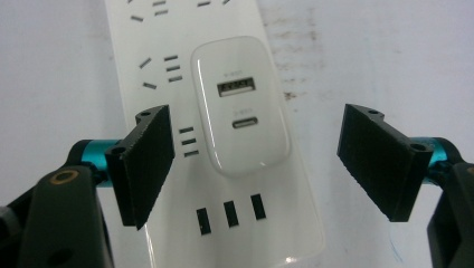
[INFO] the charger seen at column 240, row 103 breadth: 4.4 cm.
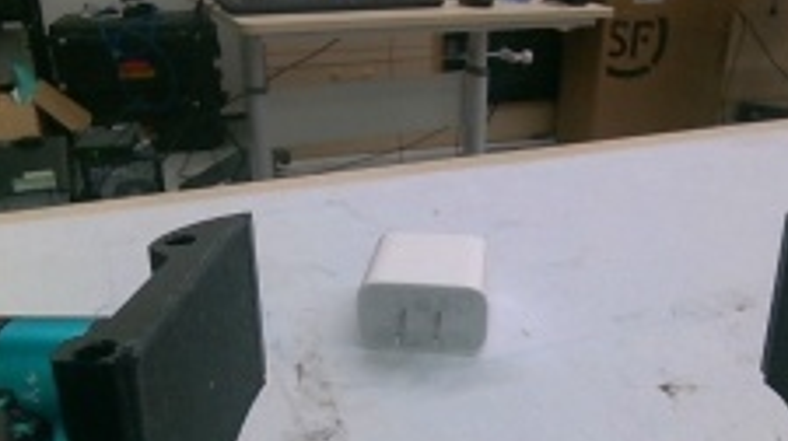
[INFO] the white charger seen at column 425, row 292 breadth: 4.5 cm.
